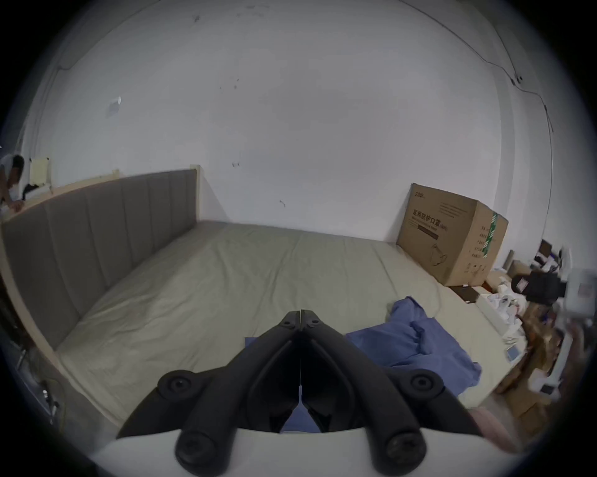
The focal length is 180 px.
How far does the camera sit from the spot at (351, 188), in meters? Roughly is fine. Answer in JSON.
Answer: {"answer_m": 1.12}
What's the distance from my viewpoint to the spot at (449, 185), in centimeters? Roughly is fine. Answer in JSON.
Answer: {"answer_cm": 111}
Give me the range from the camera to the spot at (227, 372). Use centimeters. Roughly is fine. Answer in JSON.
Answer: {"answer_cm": 5}
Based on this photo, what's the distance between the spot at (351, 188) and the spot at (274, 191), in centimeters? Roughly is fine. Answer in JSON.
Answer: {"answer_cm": 51}
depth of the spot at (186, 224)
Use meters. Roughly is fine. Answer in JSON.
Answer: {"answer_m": 0.93}
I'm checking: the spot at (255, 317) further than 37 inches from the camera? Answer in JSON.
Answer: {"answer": false}
